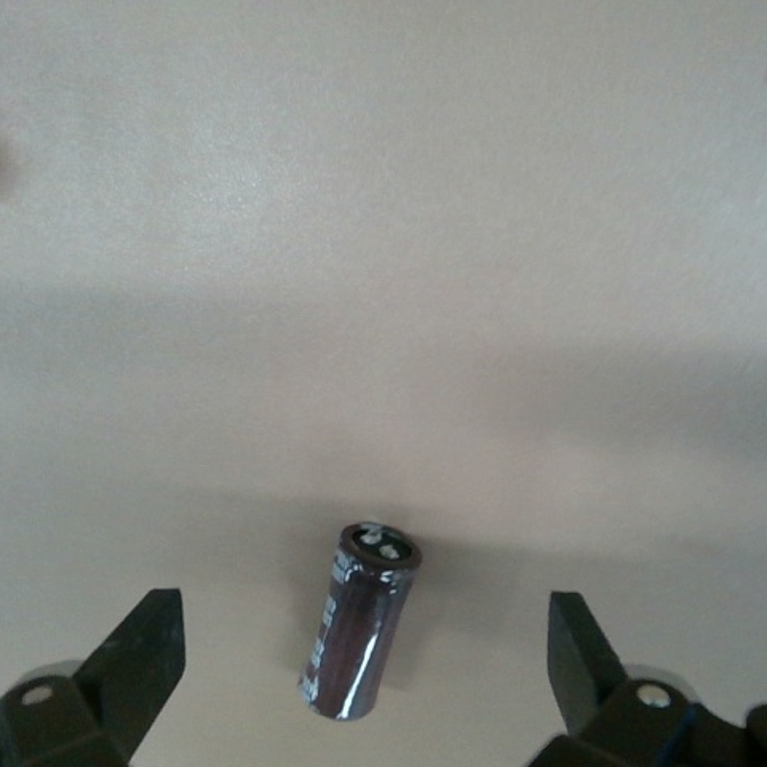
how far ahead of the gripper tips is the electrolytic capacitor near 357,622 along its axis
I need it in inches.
I'd say 1.4 in.
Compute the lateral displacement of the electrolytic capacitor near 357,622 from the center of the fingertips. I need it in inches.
Roughly 0.2 in left.
